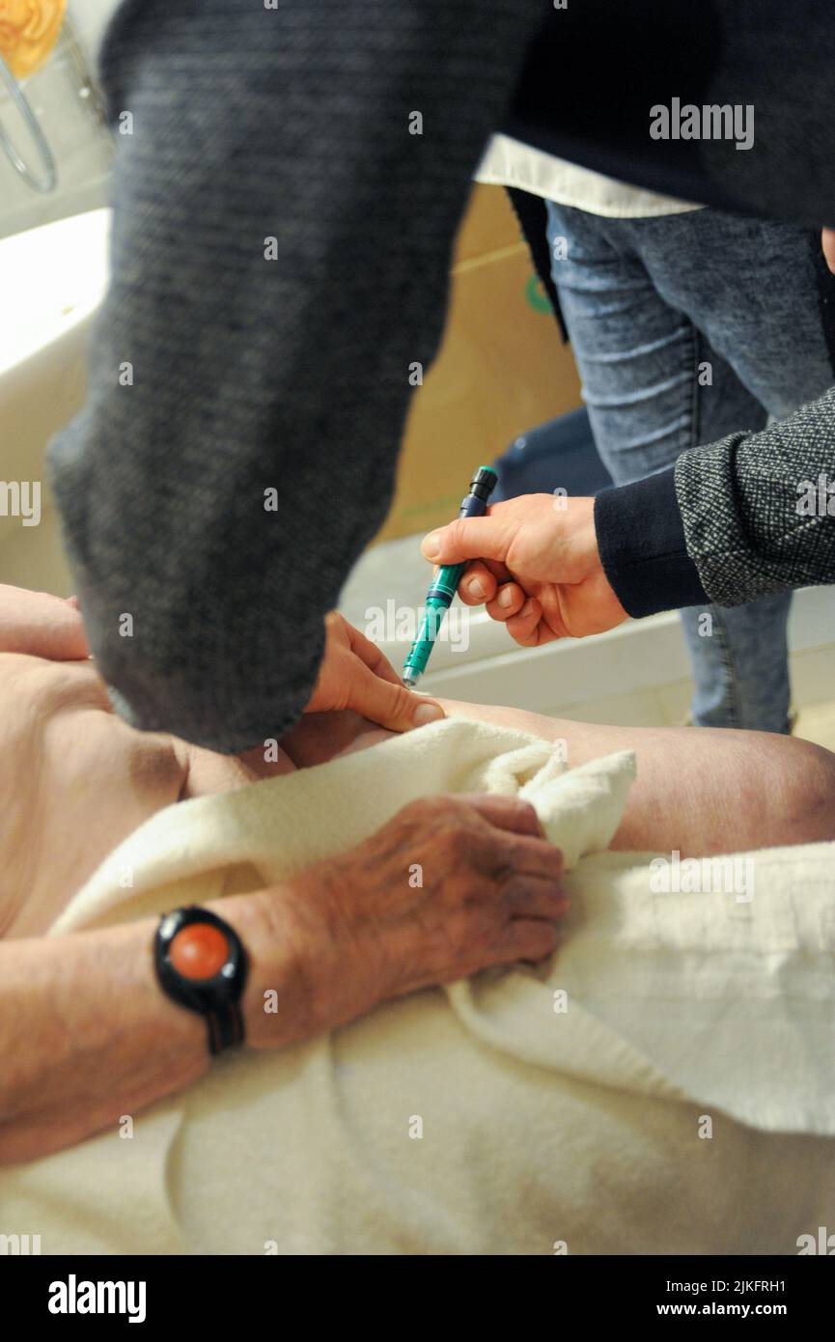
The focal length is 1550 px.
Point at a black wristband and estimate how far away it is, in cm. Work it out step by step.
Location: (203, 970)
Edge pixels: (179, 908), (234, 1047)
Size in the image = sqrt((234 - 179)^2 + (1047 - 908)^2) = 149 px
True size: about 6.5 cm
Depth = focal length * true size / size in the image = 1550 * 6.5 / 149 = 67.6 cm
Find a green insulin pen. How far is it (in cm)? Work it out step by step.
Location: (446, 581)
Edge pixels: (408, 685), (488, 466)
Size in the image = sqrt((488 - 408)^2 + (685 - 466)^2) = 233 px
True size: about 14.6 cm
Depth = focal length * true size / size in the image = 1550 * 14.6 / 233 = 97.1 cm
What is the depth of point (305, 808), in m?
0.746
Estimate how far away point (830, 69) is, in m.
0.616
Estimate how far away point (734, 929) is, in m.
0.721
